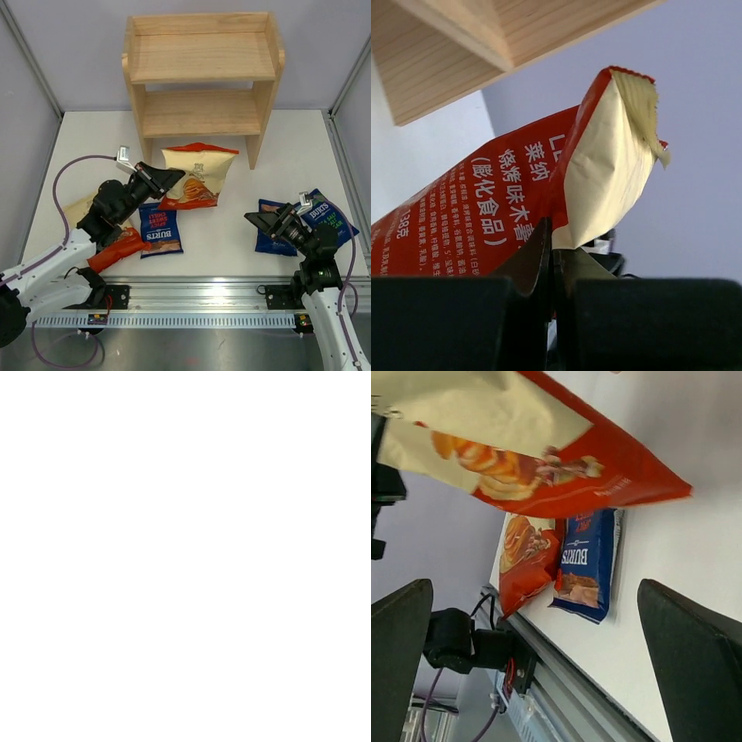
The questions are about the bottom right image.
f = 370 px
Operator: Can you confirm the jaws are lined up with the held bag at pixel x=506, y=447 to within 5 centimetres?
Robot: Yep
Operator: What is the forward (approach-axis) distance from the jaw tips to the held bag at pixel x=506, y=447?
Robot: 11.6 centimetres
